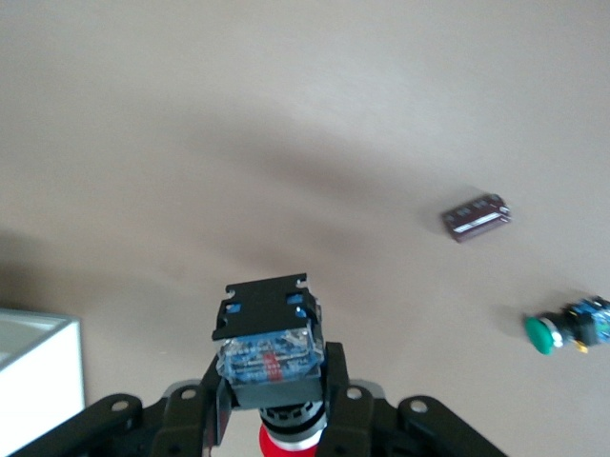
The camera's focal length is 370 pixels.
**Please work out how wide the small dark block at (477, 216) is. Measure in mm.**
33 mm

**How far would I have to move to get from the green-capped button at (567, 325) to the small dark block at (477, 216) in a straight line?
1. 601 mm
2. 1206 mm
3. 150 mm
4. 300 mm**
3

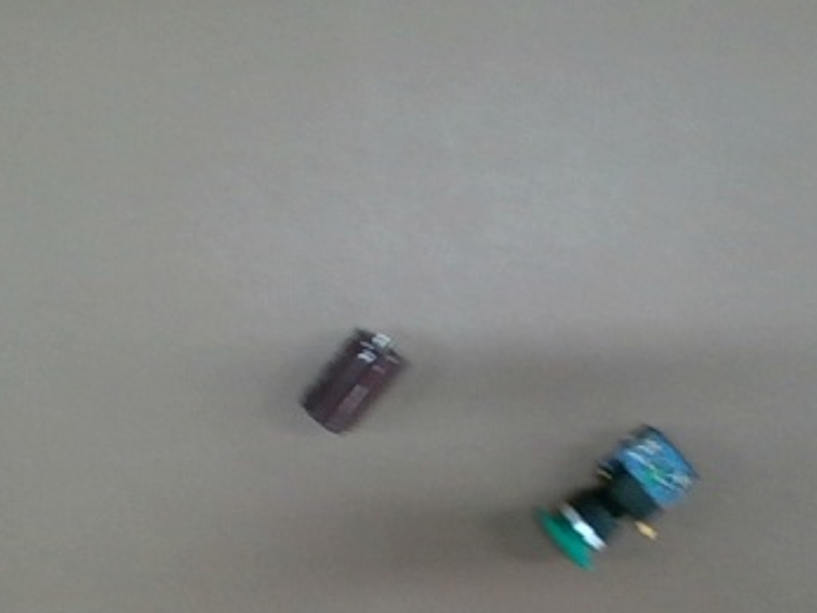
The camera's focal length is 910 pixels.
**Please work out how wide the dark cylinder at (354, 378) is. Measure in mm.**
32 mm

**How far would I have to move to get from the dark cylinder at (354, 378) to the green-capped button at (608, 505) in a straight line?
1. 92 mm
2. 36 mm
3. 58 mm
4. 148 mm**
4

